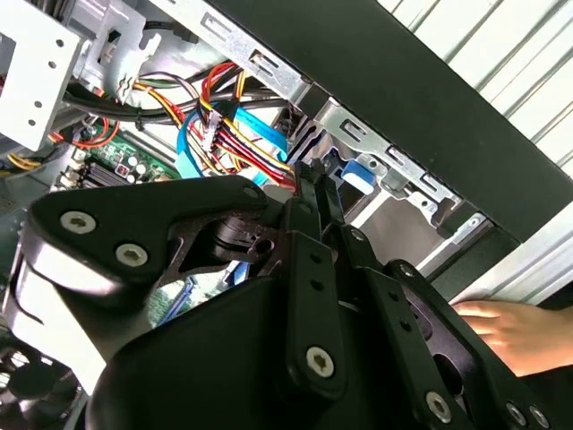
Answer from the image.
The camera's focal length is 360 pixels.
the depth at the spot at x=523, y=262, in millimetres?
Approximately 392 mm
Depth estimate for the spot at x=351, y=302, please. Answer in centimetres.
Approximately 10.2 cm
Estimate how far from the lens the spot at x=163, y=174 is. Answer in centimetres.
Approximately 32.7 cm
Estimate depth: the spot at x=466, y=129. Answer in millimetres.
Approximately 149 mm
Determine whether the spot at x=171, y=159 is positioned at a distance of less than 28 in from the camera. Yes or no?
Yes
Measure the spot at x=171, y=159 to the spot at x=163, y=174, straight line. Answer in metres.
Approximately 0.016 m
